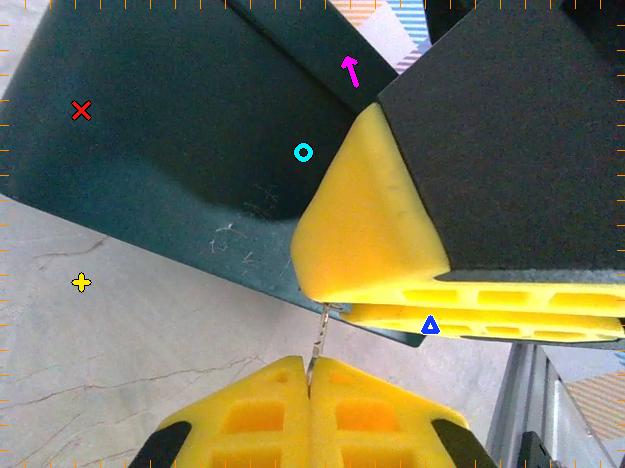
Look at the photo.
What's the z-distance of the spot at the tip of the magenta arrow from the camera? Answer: 9.3 cm
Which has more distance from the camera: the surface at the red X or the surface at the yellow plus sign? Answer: the surface at the yellow plus sign
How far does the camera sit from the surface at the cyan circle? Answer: 9.9 cm
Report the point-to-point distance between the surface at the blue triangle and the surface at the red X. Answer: 7.9 cm
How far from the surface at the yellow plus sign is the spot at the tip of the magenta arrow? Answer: 12.7 cm
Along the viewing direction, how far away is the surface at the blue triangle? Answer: 7.5 cm
